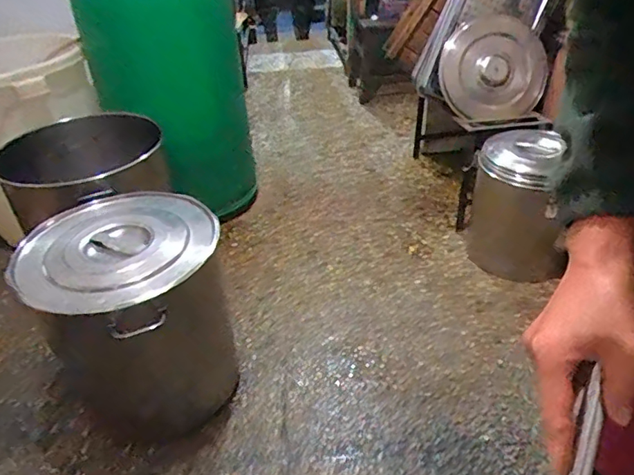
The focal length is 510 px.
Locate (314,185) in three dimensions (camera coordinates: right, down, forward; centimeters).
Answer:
(-0.9, -23.6, 229.9)

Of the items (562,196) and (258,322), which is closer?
(562,196)

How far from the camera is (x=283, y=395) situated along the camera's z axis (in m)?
1.37

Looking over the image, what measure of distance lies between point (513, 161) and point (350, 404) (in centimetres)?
90.3

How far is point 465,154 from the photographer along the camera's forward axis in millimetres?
2257

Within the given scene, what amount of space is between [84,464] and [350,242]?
110.2cm

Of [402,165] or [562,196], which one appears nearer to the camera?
[562,196]

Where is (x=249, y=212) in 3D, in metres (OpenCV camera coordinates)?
(-0.280, -0.101, 2.104)

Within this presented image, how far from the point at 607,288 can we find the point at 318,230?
1600mm

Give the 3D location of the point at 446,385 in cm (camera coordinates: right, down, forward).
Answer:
(35.0, 39.9, 136.9)

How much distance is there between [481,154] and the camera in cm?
164.4

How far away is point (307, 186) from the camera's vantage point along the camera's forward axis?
2.29 m

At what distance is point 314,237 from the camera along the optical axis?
6.346 feet

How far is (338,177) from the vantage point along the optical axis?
2.36 meters

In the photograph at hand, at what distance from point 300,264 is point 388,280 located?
12.84 inches

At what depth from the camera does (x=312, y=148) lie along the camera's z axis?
2607mm

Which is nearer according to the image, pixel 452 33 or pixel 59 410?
pixel 59 410

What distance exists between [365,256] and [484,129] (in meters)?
0.62

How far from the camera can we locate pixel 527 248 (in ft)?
5.45

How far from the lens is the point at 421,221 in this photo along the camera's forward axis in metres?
2.00

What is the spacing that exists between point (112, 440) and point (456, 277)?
45.18 inches

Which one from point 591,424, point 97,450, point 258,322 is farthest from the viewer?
point 258,322

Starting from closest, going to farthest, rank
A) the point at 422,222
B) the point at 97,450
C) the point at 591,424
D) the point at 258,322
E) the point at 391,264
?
1. the point at 591,424
2. the point at 97,450
3. the point at 258,322
4. the point at 391,264
5. the point at 422,222
